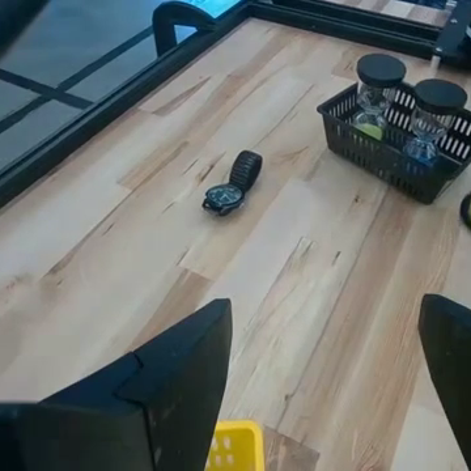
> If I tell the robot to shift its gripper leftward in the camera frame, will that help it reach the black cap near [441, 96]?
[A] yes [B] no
B
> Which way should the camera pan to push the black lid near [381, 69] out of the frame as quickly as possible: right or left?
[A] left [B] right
A
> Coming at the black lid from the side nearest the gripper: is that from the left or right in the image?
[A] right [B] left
B
